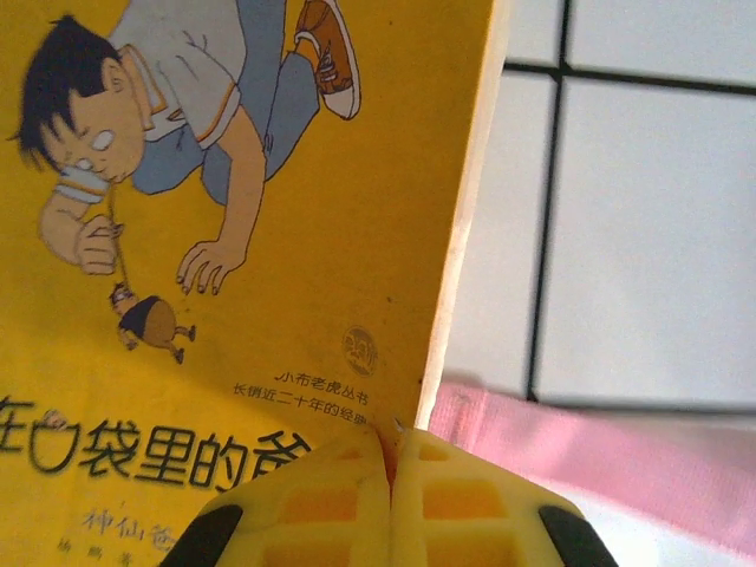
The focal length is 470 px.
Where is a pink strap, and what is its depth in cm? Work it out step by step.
Location: (683, 489)
Opposite edges: (591, 491), (614, 426)
Size in pixels = √((614 - 591)² + (491 - 426)²) = 69 px
Real size ≈ 2.3 cm
Depth = focal length × real size / size in pixels = 470 × 2.3 / 69 = 15.7 cm
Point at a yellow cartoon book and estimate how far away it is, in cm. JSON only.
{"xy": [240, 177], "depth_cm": 11.3}
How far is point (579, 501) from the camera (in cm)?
14.9
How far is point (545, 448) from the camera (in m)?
0.145
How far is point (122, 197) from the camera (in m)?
0.116
